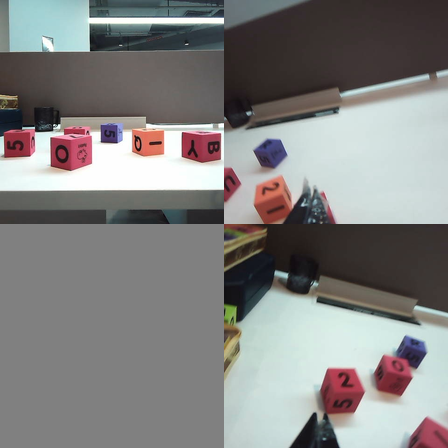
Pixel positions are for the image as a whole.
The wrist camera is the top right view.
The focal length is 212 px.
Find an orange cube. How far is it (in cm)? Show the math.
Position in the image: (273, 198)
Edge pixels: (255, 208), (290, 193)
Size in the image = √((290 - 255)² + (208 - 193)²) = 38 px
Real size ≈ 6.8 cm
Depth = focal length · real size / size in the image = 212 · 6.8 / 38 = 37.9 cm
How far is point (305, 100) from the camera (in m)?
0.81
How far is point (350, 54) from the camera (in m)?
0.72
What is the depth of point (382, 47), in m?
0.69
